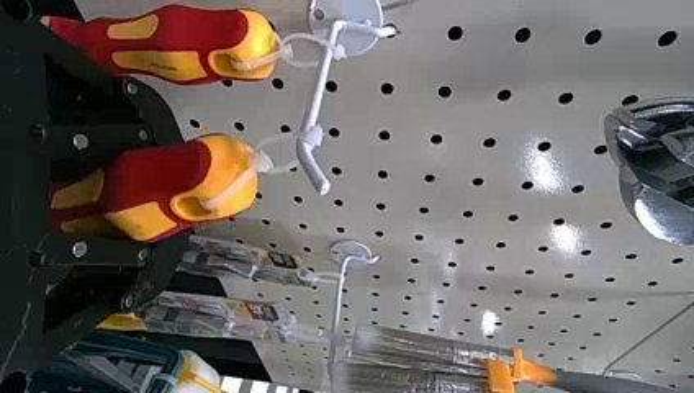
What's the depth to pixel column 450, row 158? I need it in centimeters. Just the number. 20.6
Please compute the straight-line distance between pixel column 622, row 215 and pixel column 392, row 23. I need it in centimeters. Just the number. 18.5
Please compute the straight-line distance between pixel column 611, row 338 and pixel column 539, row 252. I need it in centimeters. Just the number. 15.5
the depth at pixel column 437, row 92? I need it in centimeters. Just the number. 17.9
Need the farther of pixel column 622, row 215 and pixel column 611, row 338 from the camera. pixel column 611, row 338
